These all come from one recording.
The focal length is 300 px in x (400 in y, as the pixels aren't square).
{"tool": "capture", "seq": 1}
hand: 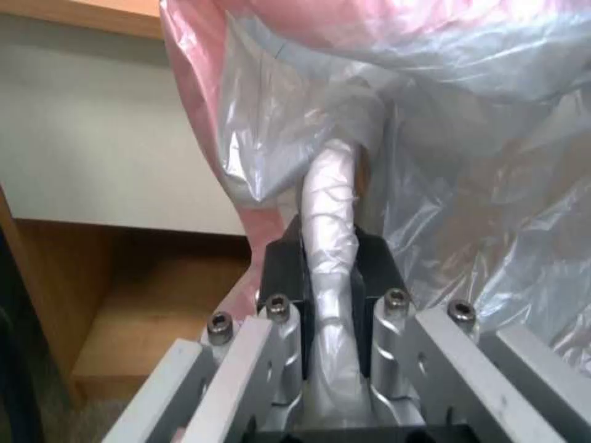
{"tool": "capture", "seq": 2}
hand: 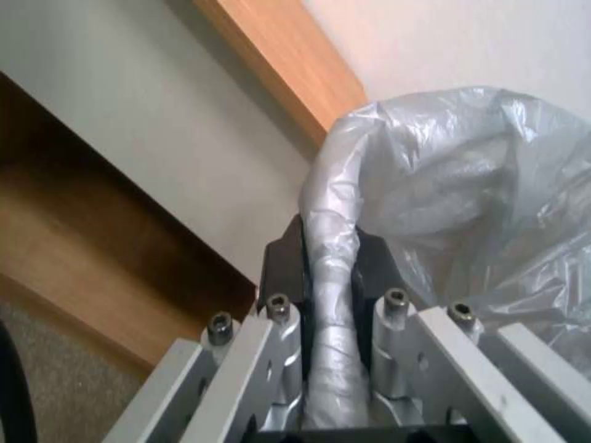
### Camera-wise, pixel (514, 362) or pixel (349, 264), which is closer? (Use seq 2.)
pixel (514, 362)

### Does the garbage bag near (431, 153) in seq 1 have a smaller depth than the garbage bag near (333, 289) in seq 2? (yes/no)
no

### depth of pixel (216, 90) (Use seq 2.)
25.4 centimeters

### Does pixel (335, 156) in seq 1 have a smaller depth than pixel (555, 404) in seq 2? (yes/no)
no

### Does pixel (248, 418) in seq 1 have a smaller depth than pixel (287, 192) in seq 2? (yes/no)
yes

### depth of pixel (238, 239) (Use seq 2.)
32.3 centimeters

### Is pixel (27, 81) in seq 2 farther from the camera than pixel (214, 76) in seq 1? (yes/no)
yes

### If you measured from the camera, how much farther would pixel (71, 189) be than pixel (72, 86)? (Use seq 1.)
4.1 centimeters

